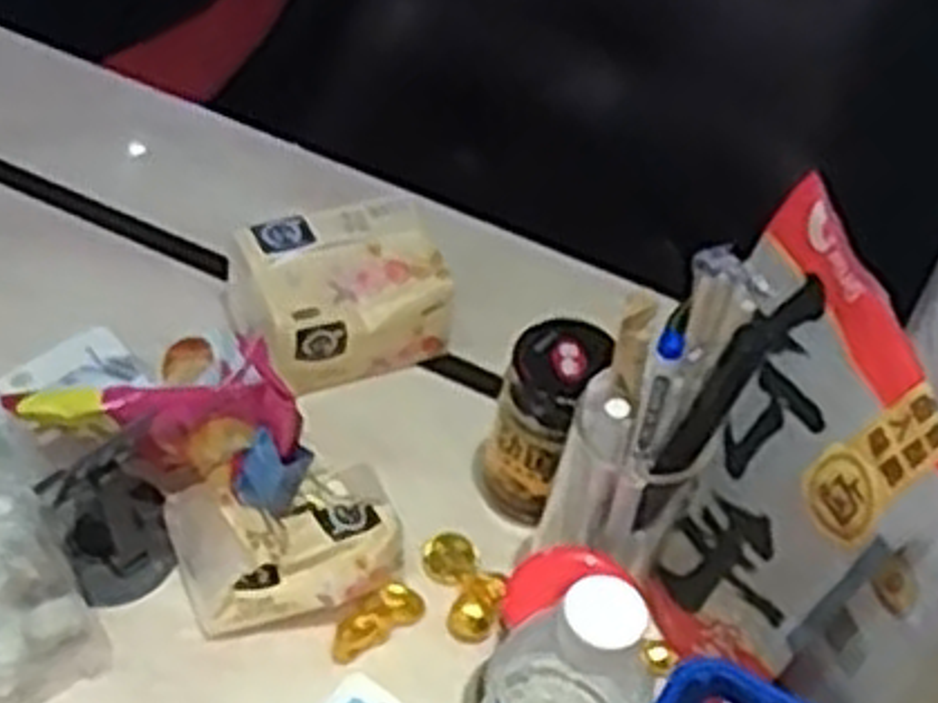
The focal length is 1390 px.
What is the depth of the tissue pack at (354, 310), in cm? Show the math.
Endpoints: (227, 298), (454, 297)
Physical size ≈ 14.1 cm
Apparent size = √((454 - 227)² + (298 - 297)²) = 227 px
Distance from the camera = focal length · physical size / apparent size = 1390 · 14.1 / 227 = 86.3 cm
